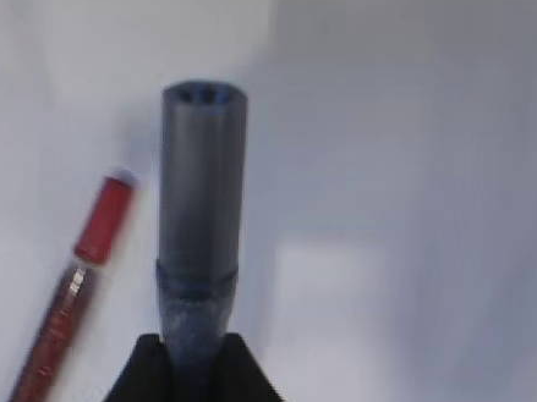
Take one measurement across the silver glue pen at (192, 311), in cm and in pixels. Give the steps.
True span ≈ 1.2 cm
Edges: (159, 311), (230, 313)
Span in pixels = √((230 − 159)² + (313 − 311)²) = 71 px
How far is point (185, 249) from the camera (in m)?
0.092
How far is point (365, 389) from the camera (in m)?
0.223
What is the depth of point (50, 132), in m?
0.245
